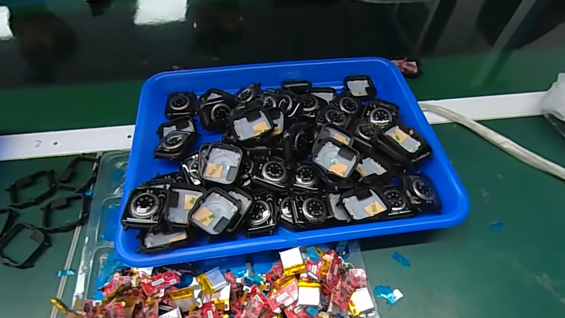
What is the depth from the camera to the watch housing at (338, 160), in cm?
30.8
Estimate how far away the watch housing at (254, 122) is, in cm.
32.6
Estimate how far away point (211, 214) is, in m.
0.278
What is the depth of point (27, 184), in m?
0.332
